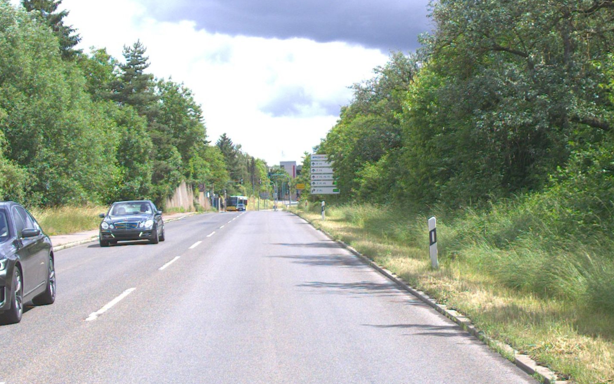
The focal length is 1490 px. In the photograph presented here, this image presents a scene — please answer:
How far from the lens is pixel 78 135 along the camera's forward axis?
233 feet

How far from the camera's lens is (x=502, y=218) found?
38759 mm

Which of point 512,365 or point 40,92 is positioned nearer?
point 512,365

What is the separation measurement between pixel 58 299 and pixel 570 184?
22.5 m

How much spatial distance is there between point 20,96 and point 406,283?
4629 centimetres

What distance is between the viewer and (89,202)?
72.4 m

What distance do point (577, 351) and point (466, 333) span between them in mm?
3595

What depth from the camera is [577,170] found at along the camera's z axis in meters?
42.4

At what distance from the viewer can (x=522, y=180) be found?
1898 inches

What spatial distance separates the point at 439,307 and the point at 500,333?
4.72 meters

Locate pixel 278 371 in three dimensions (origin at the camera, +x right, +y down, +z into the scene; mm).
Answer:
(-247, 1542, 12815)

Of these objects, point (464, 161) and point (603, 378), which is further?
point (464, 161)

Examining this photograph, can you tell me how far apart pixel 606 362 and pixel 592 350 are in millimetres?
823

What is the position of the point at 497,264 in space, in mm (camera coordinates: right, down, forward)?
(3572, 1357, 27916)

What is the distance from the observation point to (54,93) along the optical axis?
2776 inches

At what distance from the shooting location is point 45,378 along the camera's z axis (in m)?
12.2

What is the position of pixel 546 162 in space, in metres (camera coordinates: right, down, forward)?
(8.13, -1.01, 50.62)

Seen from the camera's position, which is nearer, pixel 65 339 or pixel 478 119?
pixel 65 339

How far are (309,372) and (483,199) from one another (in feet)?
116

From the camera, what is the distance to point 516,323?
1555cm

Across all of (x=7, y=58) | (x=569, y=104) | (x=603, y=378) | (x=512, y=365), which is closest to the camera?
(x=603, y=378)

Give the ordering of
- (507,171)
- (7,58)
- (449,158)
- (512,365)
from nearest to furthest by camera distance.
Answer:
(512,365), (507,171), (449,158), (7,58)

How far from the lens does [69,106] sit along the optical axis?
70761mm
